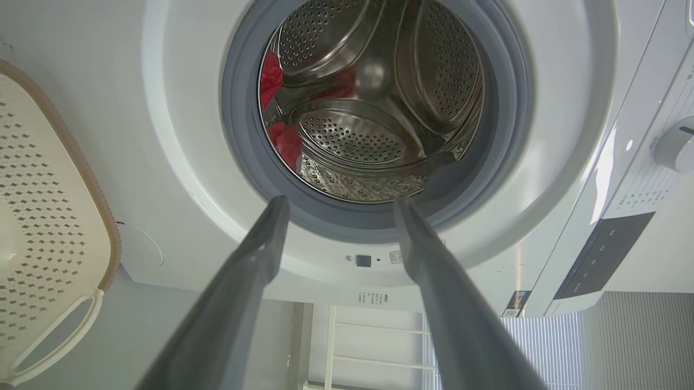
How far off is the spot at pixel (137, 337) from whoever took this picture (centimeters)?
56.0 centimeters

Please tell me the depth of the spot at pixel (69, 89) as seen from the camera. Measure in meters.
0.313 meters

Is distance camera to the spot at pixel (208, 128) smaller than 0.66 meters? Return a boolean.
true

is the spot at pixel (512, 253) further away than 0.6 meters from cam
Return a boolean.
false

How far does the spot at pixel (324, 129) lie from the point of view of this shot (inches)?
29.2 inches

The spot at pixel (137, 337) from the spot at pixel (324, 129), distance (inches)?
25.5 inches

